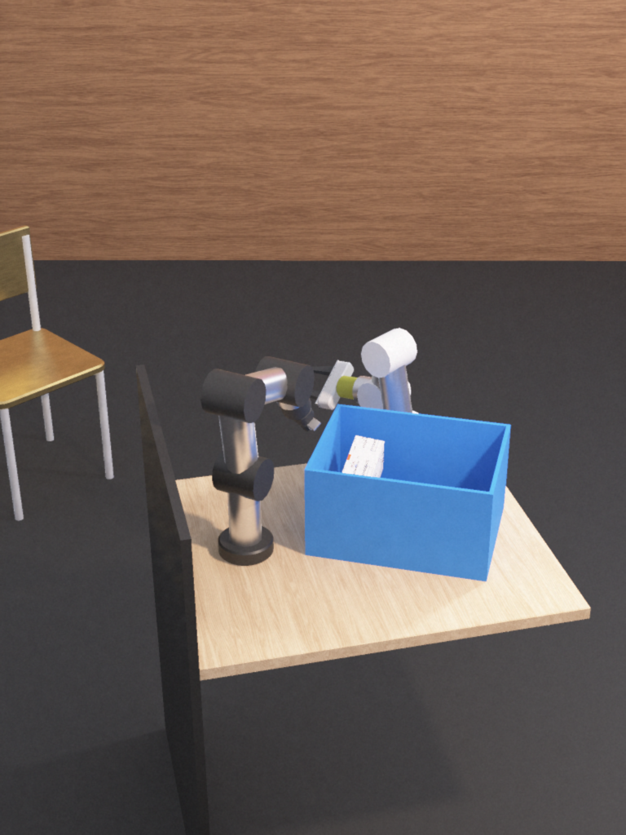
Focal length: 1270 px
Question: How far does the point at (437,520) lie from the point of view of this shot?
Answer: About 267 centimeters

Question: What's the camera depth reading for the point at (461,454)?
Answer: About 291 centimeters

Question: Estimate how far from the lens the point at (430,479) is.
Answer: About 297 centimeters

